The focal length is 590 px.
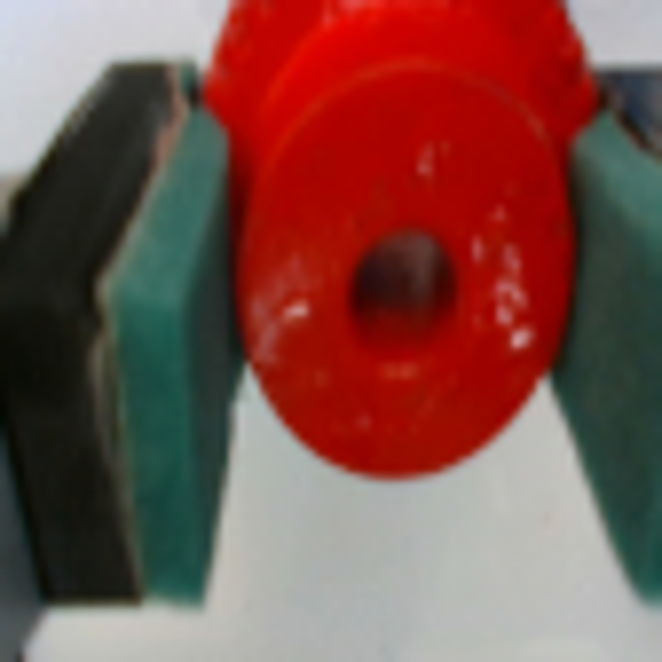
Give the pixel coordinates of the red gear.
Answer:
(382,248)

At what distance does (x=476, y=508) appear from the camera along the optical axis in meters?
0.331

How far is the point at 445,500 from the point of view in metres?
0.327

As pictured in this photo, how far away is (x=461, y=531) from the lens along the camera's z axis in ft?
1.099
